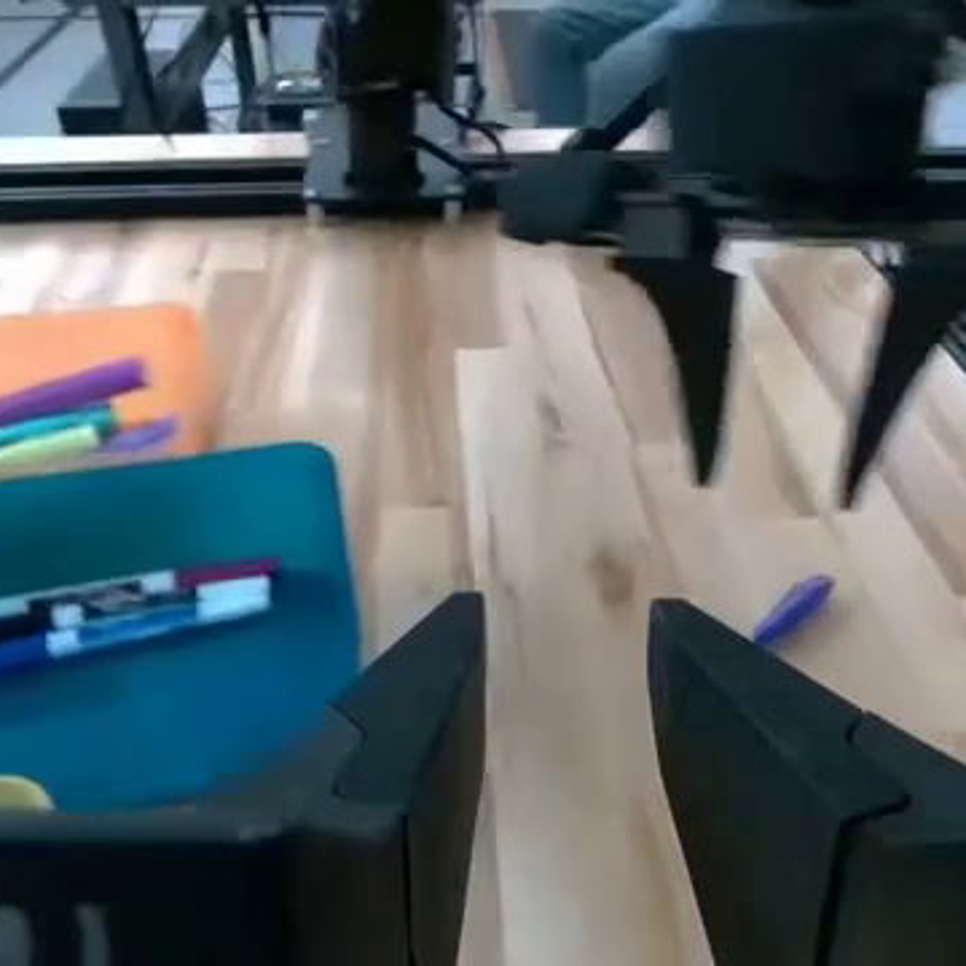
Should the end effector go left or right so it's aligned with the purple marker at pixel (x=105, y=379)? left
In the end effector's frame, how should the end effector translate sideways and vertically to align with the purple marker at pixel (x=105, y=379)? left: 22.1 cm, down: 4.6 cm
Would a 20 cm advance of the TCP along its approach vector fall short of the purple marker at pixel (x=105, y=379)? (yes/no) yes
